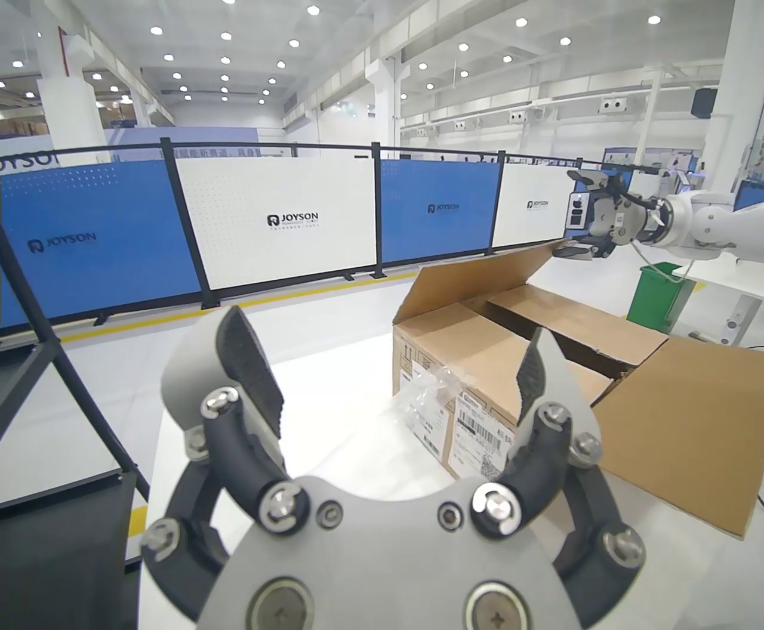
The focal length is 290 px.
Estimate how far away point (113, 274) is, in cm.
194.6
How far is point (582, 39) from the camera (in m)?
4.444
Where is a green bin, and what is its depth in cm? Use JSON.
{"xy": [659, 300], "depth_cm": 161.3}
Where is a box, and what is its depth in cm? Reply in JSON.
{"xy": [677, 407], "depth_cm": 23.1}
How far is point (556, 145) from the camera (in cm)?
545.0
